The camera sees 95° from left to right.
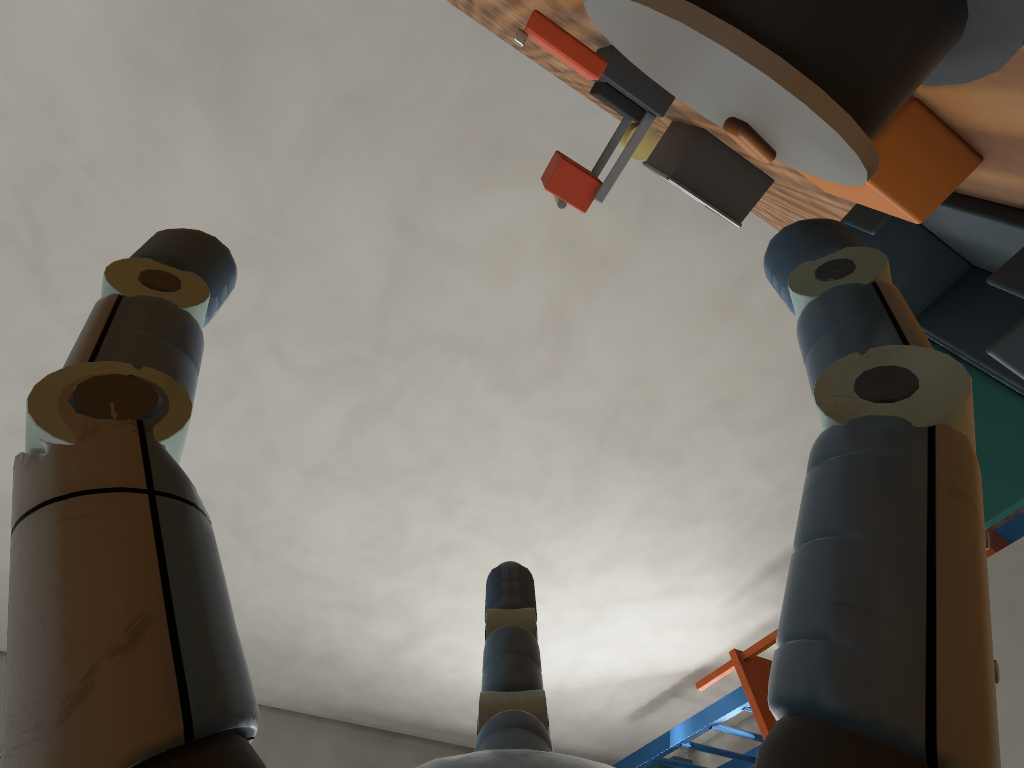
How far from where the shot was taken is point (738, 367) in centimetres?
198.9

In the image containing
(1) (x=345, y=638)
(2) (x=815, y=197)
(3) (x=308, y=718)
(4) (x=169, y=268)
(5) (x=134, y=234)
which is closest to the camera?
(4) (x=169, y=268)

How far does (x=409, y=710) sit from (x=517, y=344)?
3229 millimetres

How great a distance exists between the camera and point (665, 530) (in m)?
2.54

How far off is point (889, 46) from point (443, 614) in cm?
323.3

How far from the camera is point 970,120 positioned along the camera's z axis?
0.17 m

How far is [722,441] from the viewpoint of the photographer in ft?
7.24

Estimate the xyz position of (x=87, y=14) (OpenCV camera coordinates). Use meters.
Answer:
(-1.179, -1.026, 1.314)

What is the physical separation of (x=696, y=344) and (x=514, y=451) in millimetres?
925

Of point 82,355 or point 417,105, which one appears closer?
point 82,355

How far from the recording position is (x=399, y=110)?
1456 millimetres

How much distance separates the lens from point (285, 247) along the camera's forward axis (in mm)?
1675

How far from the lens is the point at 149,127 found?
146.5 centimetres

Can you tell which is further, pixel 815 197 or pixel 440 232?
pixel 440 232

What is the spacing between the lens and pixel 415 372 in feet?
6.45

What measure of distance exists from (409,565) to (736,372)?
1970mm

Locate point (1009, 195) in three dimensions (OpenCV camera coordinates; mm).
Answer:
(217, -82, 206)

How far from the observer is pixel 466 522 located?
2.47m

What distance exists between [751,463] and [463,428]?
1.40m

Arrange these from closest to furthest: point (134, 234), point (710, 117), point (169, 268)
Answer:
point (169, 268) → point (710, 117) → point (134, 234)

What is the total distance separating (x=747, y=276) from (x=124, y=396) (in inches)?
78.23

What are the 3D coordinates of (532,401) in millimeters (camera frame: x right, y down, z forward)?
(89, 76, 2060)
